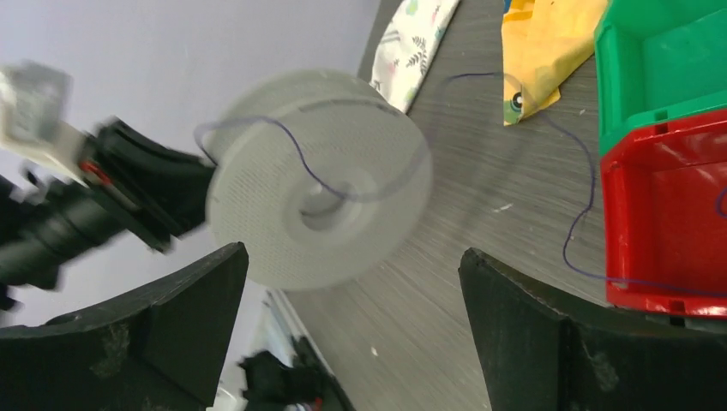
**If this photo were rotated a quarter turn clockwise, which part would the soft yellow printed cloth at pixel column 549, row 26 end up in, top or bottom?**
Bottom.

**Would you need to add to the red plastic bin at pixel column 664, row 164's x-coordinate to reach the centre's x?**
No.

**If the hand sits mid-frame, which side of it, right or left, has more room to spare because of the red plastic bin at pixel column 664, row 164?**
Left.

